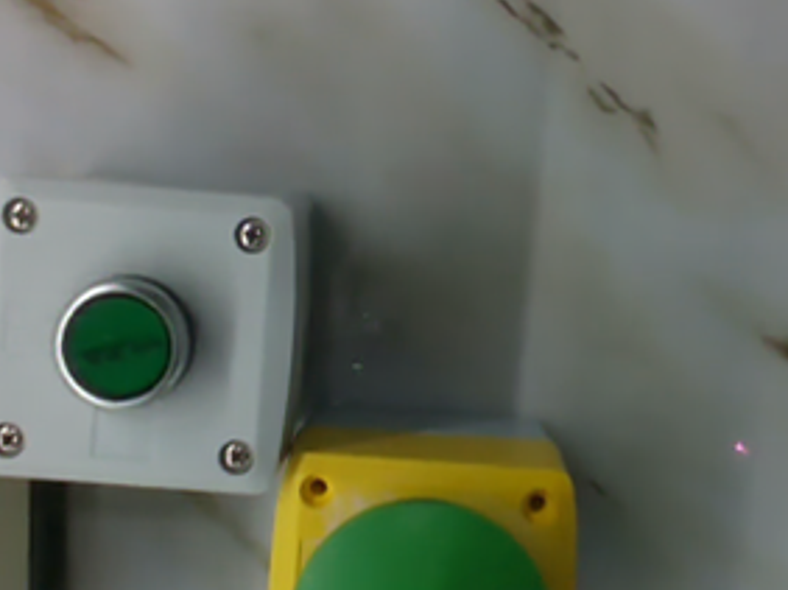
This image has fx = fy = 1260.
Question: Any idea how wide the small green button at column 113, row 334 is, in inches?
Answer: Maybe 1.0 inches.

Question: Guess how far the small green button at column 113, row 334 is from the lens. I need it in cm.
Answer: It's about 27.6 centimetres away.

